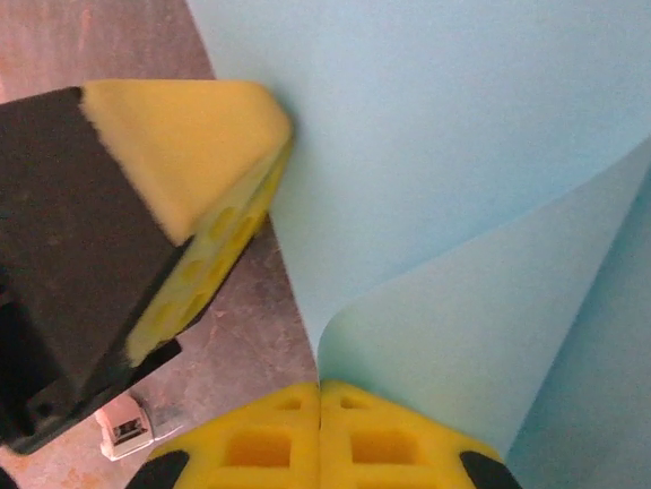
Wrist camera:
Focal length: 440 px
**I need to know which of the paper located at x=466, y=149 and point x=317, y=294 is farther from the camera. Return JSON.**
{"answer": "point x=317, y=294"}

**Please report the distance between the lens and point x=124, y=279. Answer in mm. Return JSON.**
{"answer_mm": 80}

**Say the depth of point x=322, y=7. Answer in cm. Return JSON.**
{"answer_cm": 9.0}

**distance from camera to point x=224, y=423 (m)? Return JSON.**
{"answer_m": 0.072}

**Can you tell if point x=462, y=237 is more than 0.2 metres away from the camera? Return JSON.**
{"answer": false}

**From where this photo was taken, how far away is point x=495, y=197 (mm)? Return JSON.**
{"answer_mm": 71}

